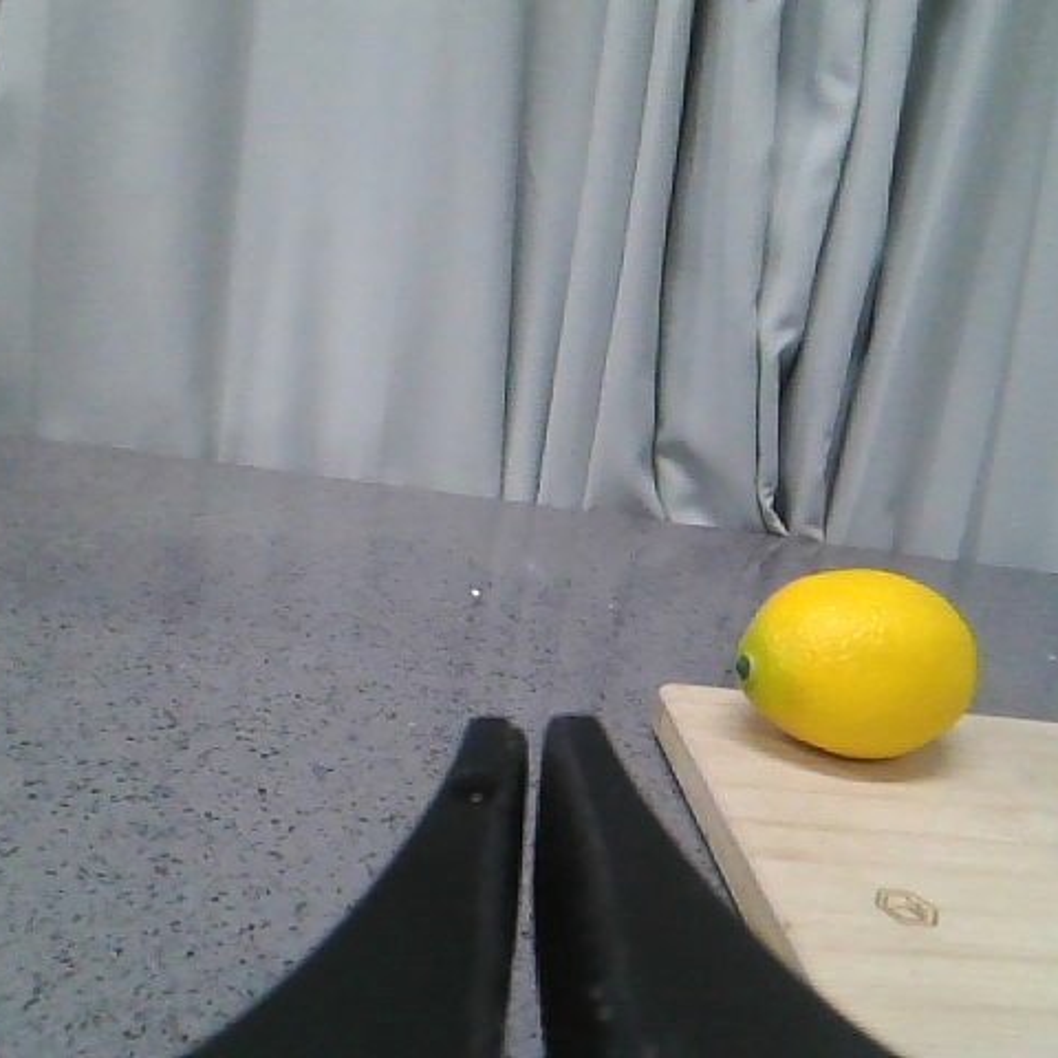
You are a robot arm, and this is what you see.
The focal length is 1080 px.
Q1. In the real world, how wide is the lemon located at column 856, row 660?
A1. Roughly 8.3 centimetres

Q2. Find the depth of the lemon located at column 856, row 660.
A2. Roughly 36.4 centimetres

